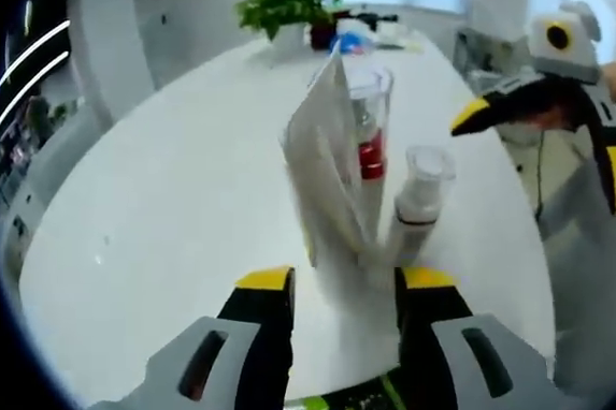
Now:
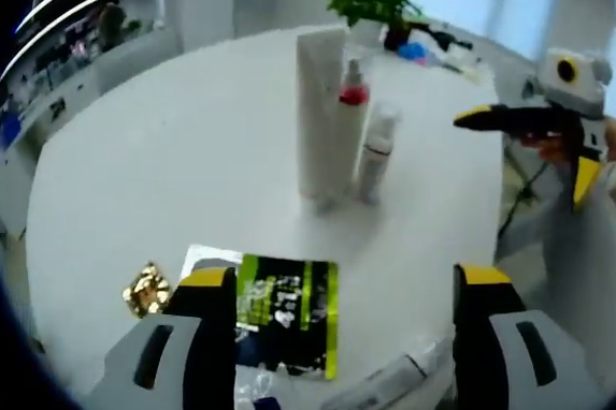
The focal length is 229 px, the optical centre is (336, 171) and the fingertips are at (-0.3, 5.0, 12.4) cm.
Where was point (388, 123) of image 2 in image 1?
[432, 185]
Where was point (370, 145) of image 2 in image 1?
[407, 217]
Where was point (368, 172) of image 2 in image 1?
[406, 246]
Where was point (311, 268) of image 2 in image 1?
[388, 380]
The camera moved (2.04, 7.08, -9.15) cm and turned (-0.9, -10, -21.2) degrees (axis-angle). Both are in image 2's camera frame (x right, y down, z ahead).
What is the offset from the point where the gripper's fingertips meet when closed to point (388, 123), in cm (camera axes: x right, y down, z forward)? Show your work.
In image 1: (432, 185)
Lens distortion: small
Without the rotation = (432, 185) rotated by (0.9, 10, 21.2) degrees = (470, 227)
Shift in y = 227 - 123 = 104 px
Pixels from centre = 227 - 171 = 56 px
Depth = (focal length * move down - pixels from centre * move ahead) / shift = (229 * 7.08 - 56 * (-9.15)) / 104 = (1621.32 - (-512.4)) / 104 = 2133.72 / 104 = 20.5 cm
Right of the camera: about 4.8 cm
Down from the camera: about -4.4 cm
Offset = (right, down, depth) - fingertips = (4.8, -4.4, 20.5) - (-0.3, 5.0, 12.4) = (5.1, -9.4, 8.1) cm
Would the fingertips close on that exact spot? no
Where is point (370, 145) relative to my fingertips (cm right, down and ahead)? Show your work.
In image 1: (407, 217)
Lens distortion: small
Without the rotation = (407, 217) rotated by (0.9, 10, 21.2) degrees = (430, 248)
Shift in y = 248 - 145 = 103 px
Pixels from centre = 248 - 171 = 77 px
Depth = (focal length * move down - pixels from centre * move ahead) / shift = (229 * 7.08 - 77 * (-9.15)) / 103 = (1621.32 - (-704.55)) / 103 = 2325.87 / 103 = 22.6 cm
Right of the camera = (x - centre x) * depth / focal length = (370 - 336) * 22.6 / 229 = 3.4 cm
Down from the camera = (y - centre y) * depth / focal length = (145 - 171) * 22.6 / 229 = -2.6 cm
Offset = (right, down, depth) - fingertips = (3.4, -2.6, 22.6) - (-0.3, 5.0, 12.4) = (3.7, -7.6, 10.2) cm
Would the fingertips close on that exact spot? no
